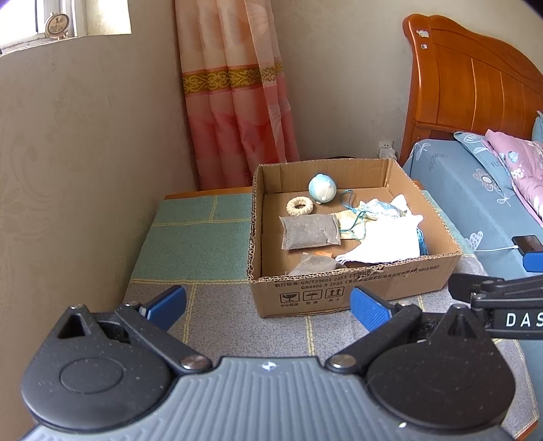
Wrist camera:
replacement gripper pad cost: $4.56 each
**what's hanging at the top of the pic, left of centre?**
It's a pinkish-red curtain with a gold patterned band.

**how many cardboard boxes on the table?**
just one

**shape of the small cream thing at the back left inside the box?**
a ring

**Let me know the depth of the pink curtain located at <233, 102>.**
Around 0.660 meters

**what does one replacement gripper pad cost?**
One replacement gripper pad costs $4.56.

